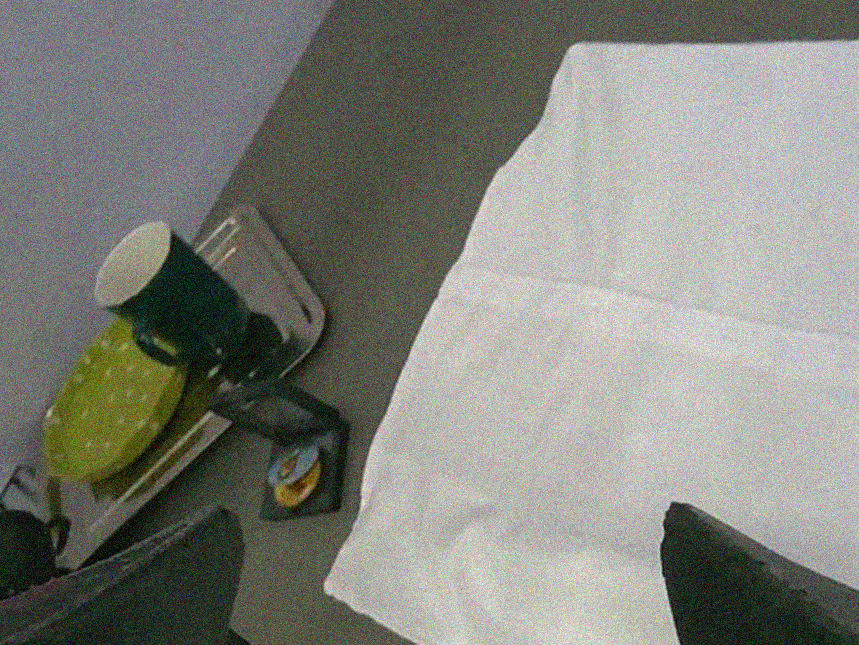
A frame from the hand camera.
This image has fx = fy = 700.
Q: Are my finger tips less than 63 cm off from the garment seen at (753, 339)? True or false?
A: true
